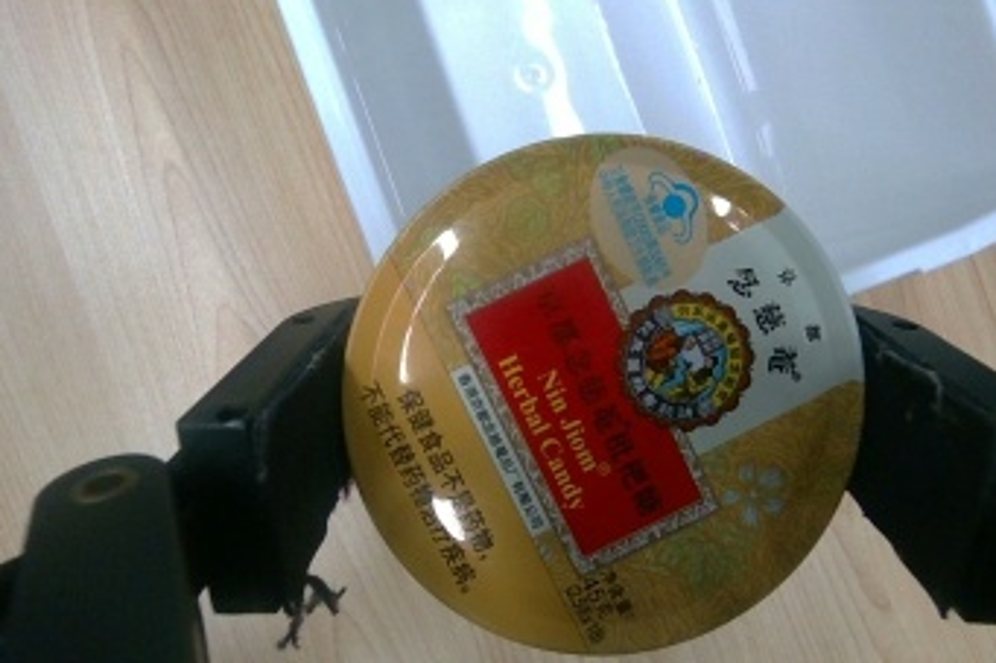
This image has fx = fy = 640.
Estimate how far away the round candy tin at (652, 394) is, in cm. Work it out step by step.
Physical size ≈ 6.6 cm
Edges: (346, 394), (860, 394)
Size in the image = 860 - 346 = 514 px
Distance = focal length × physical size / size in the image = 640 × 6.6 / 514 = 8.2 cm
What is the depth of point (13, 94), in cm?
24.0
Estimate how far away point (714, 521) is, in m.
0.080
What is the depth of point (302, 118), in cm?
25.9
